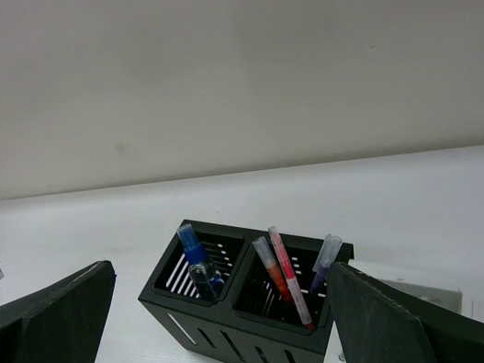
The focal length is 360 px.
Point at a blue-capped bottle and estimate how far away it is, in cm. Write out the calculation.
Pixel: (204, 271)
Endpoints: (189, 268), (209, 258)
Size in pixels = sqrt((209 - 189)**2 + (268 - 258)**2) = 22 px
True size ~ 2.5 cm
Depth = focal length * true size / size in pixels = 360 * 2.5 / 22 = 40.9 cm
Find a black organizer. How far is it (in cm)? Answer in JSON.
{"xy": [251, 331], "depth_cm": 30.2}
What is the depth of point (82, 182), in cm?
74.6
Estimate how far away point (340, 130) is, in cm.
54.7
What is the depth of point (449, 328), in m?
0.077
